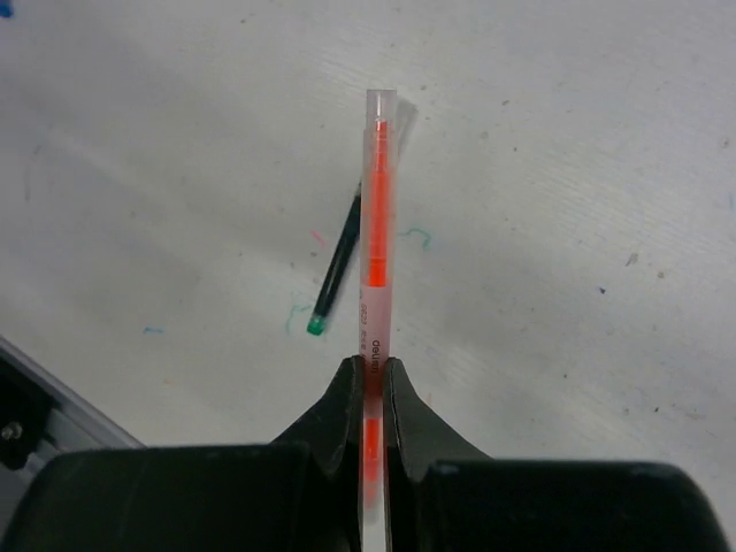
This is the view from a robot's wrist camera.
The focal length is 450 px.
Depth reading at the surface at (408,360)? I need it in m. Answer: I'd estimate 0.261 metres.
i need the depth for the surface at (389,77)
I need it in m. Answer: I'd estimate 0.246 metres.
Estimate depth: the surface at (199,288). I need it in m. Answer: The camera is 0.296 metres from the surface at (199,288).
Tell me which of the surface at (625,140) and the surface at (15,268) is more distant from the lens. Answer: The surface at (15,268) sits farther back.
